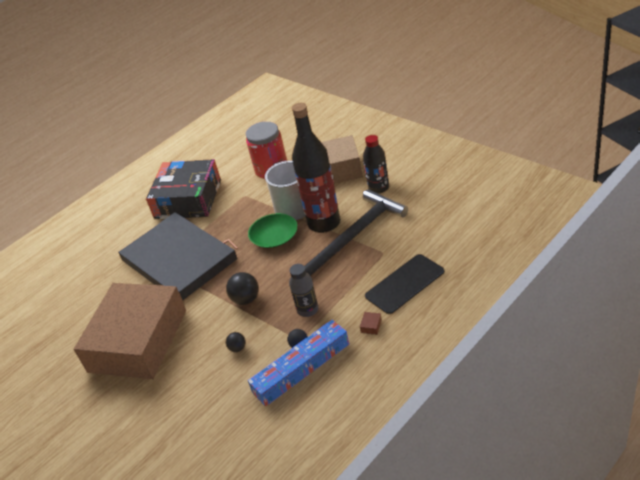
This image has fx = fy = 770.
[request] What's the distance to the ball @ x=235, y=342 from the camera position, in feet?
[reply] 4.7
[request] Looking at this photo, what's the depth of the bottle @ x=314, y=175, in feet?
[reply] 5.2
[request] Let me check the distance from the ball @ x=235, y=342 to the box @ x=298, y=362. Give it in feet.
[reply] 0.5
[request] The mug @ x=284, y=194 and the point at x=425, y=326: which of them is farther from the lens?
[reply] mug @ x=284, y=194
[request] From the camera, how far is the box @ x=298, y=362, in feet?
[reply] 4.5
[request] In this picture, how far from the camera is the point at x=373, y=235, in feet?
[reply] 5.4
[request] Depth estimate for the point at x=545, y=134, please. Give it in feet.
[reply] 10.8
